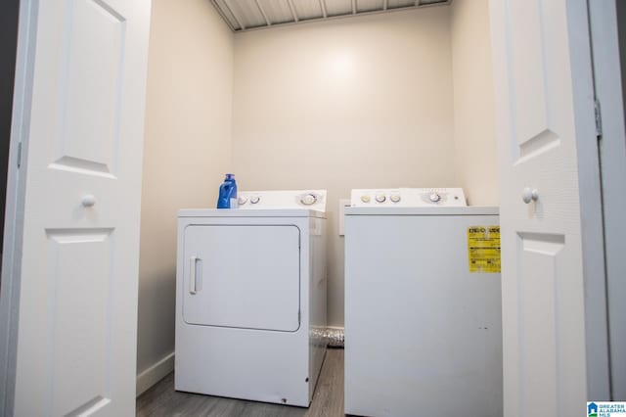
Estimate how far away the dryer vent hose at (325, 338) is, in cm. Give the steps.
Edge pixels: (311, 336), (344, 337)
Physical size: about 24.2 cm
Size in the image = sqrt((344 - 311)^2 + (337 - 336)^2) = 33 px
Focal length: about 260 px
Distance = focal length * physical size / size in the image = 260 * 24.2 / 33 = 190.7 cm
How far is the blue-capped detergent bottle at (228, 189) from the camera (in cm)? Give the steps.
Edge pixels: (229, 173), (226, 208)
Physical size: about 23.4 cm
Size in the image = sqrt((229 - 226)^2 + (208 - 173)^2) = 35 px
Distance = focal length * physical size / size in the image = 260 * 23.4 / 35 = 173.8 cm
